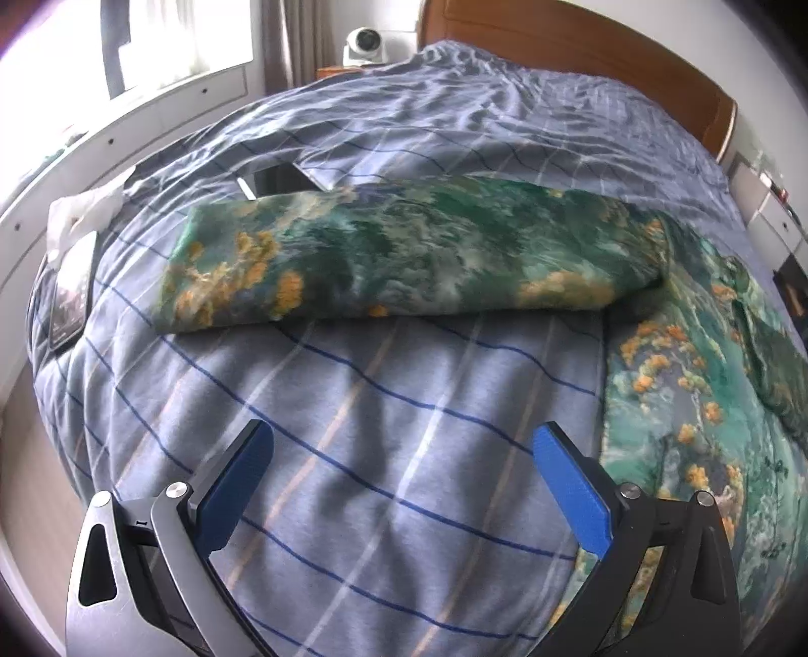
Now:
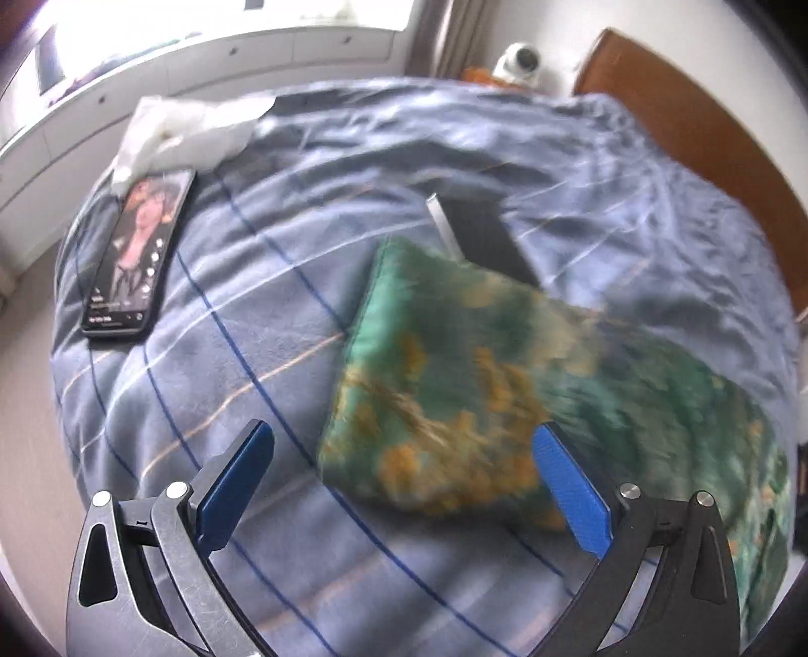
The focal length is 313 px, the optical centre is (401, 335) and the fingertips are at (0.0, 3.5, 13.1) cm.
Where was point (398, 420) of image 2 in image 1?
[187, 281]
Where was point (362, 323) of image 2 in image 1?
[174, 250]
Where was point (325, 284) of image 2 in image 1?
[165, 247]
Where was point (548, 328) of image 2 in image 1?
[300, 205]
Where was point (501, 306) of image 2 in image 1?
[262, 208]
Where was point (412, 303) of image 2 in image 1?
[198, 229]
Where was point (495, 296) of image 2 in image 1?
[259, 205]
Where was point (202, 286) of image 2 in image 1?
[108, 283]
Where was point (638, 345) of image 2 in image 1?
[402, 185]
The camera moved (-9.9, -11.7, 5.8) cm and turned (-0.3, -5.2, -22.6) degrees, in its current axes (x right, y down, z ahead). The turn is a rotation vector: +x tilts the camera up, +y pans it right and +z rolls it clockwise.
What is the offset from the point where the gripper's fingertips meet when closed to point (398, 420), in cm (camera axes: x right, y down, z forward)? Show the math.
Match in image 1: (187, 281)
Lens distortion: too large to triangulate
Depth by eye ≈ 11.7 cm
Right of the camera = (x - centre x) * depth / focal length = (398 - 401) * 11.7 / 313 = -0.1 cm
Down from the camera = (y - centre y) * depth / focal length = (420 - 335) * 11.7 / 313 = 3.2 cm
Offset = (right, down, depth) - fingertips = (-0.1, 3.2, 11.7) - (0.0, 3.5, 13.1) = (-0.1, -0.3, -1.4) cm
Between the fingers? yes
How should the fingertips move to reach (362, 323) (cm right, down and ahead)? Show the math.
Match in image 1: (174, 250)
Lens distortion: too large to triangulate
Depth by eye ≈ 13.8 cm
Right of the camera = (x - centre x) * depth / focal length = (362 - 401) * 13.8 / 313 = -1.7 cm
Down from the camera = (y - centre y) * depth / focal length = (323 - 335) * 13.8 / 313 = -0.5 cm
Offset = (right, down, depth) - fingertips = (-1.7, -0.5, 13.8) - (0.0, 3.5, 13.1) = (-1.7, -4.0, 0.7) cm
Between the fingers? no
